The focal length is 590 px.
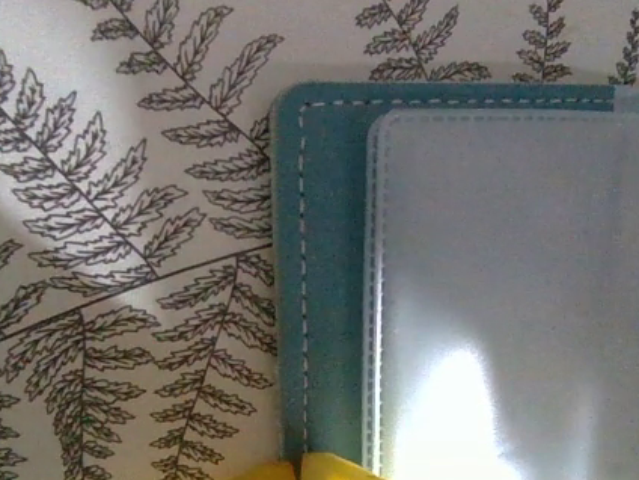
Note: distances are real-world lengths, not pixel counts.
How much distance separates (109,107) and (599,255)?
8.2cm

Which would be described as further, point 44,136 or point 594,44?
point 594,44

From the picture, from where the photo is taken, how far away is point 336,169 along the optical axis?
0.285ft

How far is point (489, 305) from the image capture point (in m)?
0.10

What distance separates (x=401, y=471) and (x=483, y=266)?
36 mm

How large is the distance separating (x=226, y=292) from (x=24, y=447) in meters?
0.04

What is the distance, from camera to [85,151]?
0.252ft

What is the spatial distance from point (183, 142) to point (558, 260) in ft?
0.21

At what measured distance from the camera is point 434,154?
90mm

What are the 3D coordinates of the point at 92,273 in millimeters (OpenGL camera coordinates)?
(-31, -5, -79)

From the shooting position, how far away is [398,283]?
0.297 feet

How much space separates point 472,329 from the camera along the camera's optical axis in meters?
0.10

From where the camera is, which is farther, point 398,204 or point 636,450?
point 636,450

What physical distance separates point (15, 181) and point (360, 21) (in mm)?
54

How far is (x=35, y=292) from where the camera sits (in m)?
0.08

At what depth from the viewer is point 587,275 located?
4.01 inches

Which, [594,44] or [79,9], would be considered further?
[594,44]

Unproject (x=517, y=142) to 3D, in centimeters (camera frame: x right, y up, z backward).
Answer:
(3.1, 1.5, -9.5)

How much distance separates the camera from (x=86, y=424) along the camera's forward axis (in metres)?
0.08

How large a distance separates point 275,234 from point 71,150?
0.099ft

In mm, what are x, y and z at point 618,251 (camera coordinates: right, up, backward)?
(52, -2, -103)
